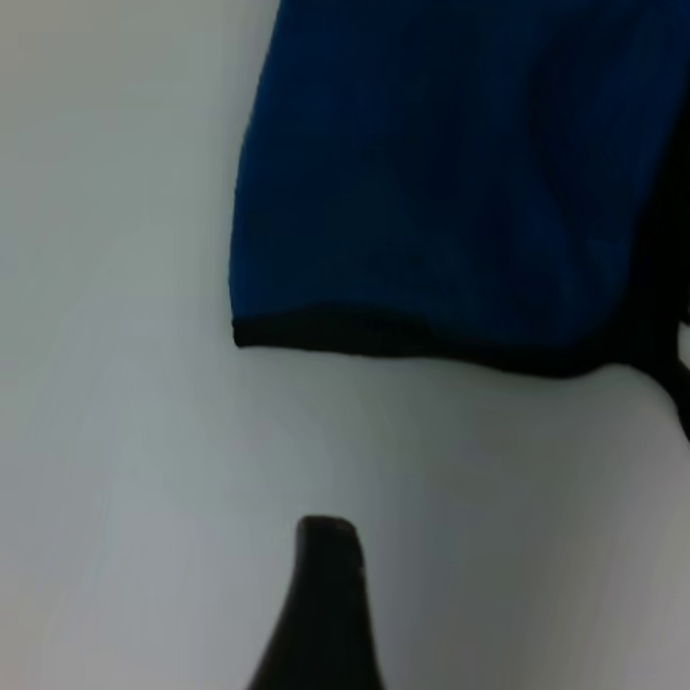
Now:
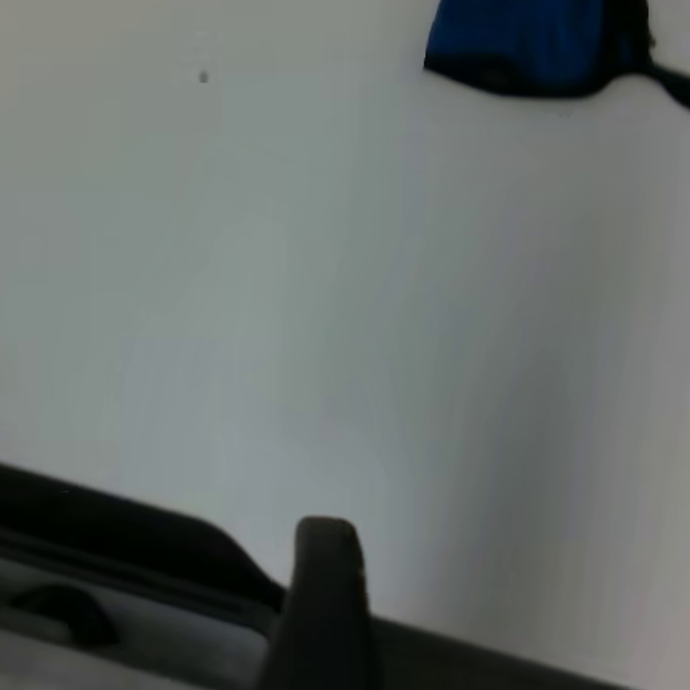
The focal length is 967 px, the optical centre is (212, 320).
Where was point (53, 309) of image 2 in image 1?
out of view
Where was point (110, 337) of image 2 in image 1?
out of view
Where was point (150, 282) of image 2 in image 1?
out of view
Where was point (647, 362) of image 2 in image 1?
[540, 596]
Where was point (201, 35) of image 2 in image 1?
out of view
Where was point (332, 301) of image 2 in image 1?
[3, 539]
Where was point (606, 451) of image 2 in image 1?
out of view
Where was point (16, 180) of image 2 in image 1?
out of view
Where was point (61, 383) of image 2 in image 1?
out of view
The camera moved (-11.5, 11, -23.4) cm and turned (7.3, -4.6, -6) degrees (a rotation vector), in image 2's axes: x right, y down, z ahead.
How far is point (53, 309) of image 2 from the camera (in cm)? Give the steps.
Match in image 1: out of view, so can't triangulate
Estimated depth: about 54.9 cm
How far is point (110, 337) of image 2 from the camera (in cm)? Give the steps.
Match in image 1: out of view, so can't triangulate
Estimated depth: about 54.5 cm
